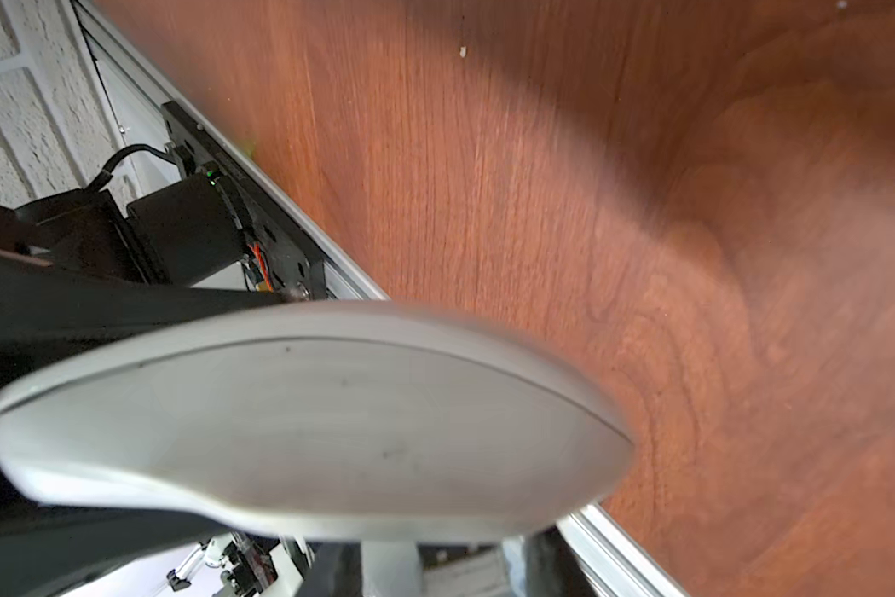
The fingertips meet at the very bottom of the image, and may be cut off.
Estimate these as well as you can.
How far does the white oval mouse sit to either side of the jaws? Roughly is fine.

Left by 2 cm

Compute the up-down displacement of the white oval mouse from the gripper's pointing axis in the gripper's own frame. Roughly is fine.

Up by 3 cm

